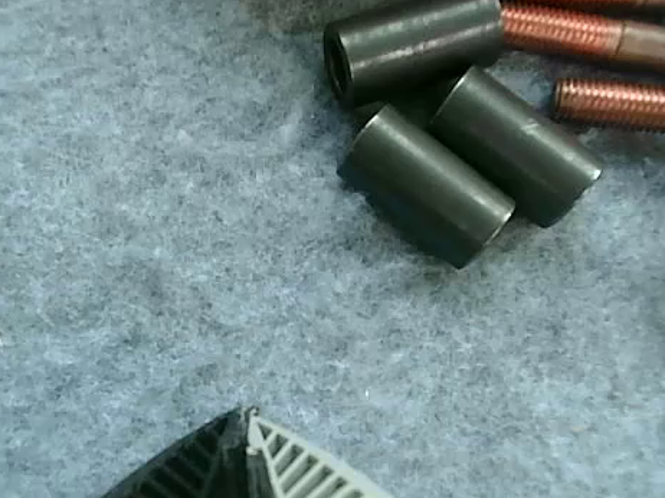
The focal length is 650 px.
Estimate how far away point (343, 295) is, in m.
0.140
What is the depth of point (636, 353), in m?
0.141
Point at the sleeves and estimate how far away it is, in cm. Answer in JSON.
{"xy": [458, 146], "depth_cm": 13.4}
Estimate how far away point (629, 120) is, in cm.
14.1
